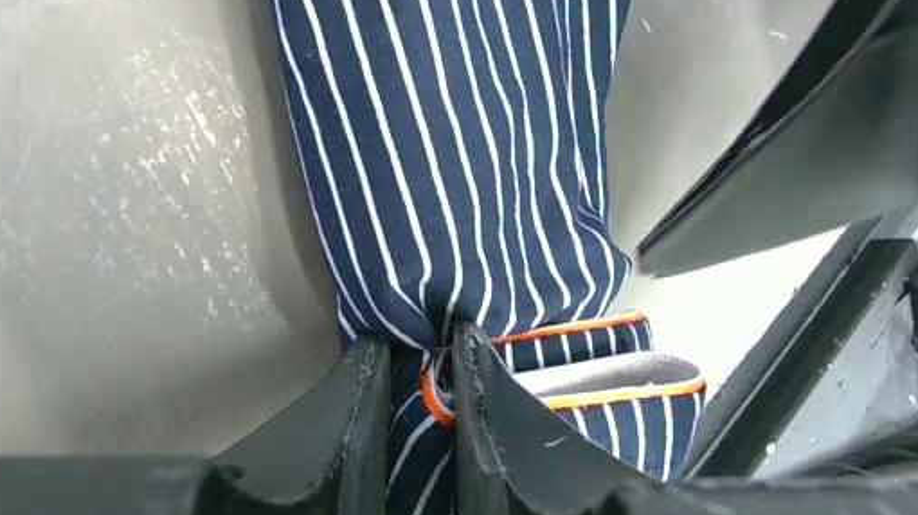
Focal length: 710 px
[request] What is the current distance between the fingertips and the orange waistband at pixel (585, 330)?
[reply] The orange waistband at pixel (585, 330) sits 40 millimeters from the gripper's fingertips.
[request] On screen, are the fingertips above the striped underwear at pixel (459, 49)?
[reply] No.
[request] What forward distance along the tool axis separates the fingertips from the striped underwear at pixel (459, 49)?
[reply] Looking down the gripper's axis, the fingertips are behind the striped underwear at pixel (459, 49) by 39 millimeters.
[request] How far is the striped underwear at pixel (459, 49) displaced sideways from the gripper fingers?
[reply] The left-right offset of the striped underwear at pixel (459, 49) with respect to the end effector is 8 millimeters right.
